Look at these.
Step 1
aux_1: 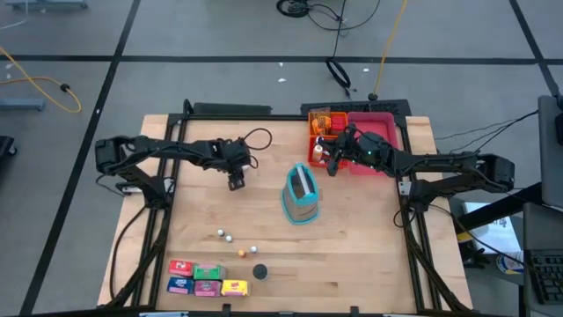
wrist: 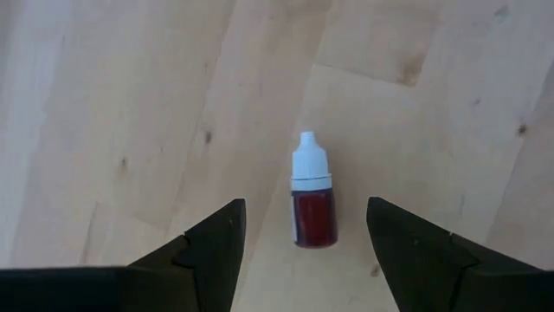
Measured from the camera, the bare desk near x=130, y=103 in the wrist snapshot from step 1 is 6 inches away.
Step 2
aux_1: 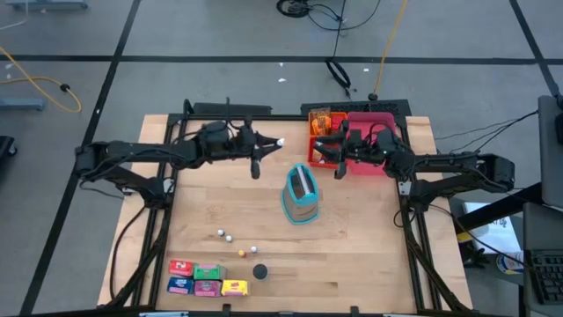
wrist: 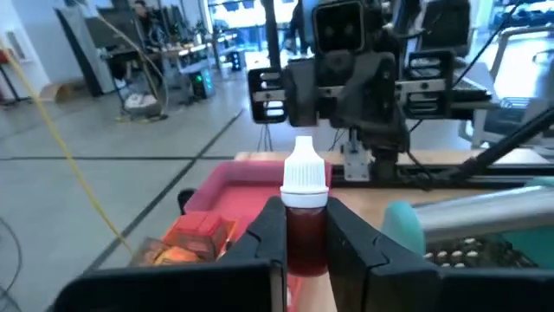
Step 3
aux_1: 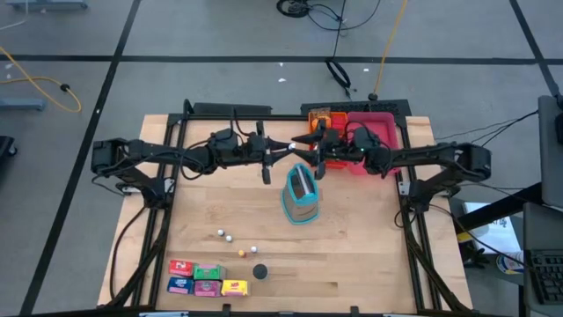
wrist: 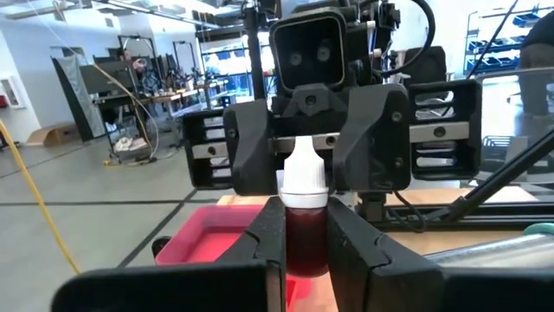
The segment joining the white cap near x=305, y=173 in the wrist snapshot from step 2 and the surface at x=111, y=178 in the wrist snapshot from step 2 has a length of 117 inches.
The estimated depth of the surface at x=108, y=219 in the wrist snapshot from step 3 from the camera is 100 inches.
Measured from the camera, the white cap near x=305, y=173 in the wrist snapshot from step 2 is 4 inches away.
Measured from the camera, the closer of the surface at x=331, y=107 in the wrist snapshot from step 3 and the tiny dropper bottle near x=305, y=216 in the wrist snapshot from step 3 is the tiny dropper bottle near x=305, y=216 in the wrist snapshot from step 3.
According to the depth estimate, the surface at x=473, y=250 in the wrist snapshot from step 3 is 6 inches from the camera.
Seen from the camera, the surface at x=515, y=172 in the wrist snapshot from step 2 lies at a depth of 23 inches.
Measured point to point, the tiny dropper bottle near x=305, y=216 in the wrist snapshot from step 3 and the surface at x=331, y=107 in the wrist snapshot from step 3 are 4 inches apart.
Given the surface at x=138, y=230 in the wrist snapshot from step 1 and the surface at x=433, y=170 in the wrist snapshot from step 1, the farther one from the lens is the surface at x=138, y=230 in the wrist snapshot from step 1.
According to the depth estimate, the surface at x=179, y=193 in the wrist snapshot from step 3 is 114 inches from the camera.
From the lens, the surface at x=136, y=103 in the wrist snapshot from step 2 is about 170 inches away.
